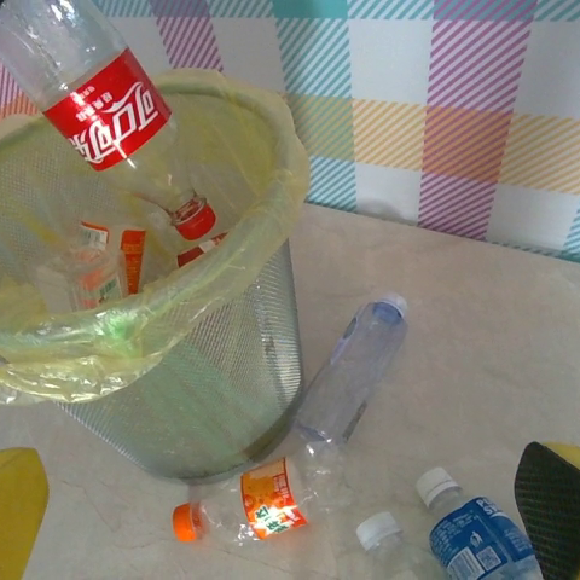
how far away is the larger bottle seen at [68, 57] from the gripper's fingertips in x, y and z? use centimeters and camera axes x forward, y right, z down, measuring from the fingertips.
[15.3, -10.9, -15.7]

